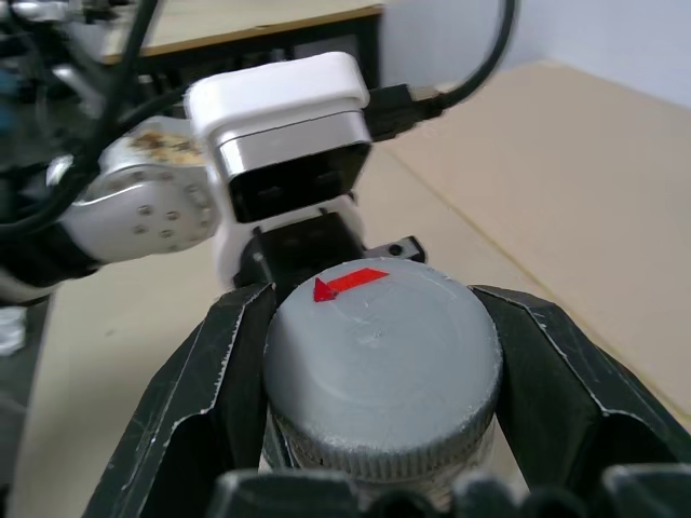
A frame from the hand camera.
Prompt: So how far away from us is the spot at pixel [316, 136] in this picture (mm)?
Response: 119 mm

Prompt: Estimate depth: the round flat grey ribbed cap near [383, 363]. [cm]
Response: 8.0 cm

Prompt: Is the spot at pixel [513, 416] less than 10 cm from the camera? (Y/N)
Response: Y

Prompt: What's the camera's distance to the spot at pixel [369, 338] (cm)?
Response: 8.4 cm

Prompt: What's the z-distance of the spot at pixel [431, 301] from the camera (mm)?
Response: 90 mm

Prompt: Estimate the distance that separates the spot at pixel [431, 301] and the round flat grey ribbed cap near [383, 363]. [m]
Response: 0.018 m

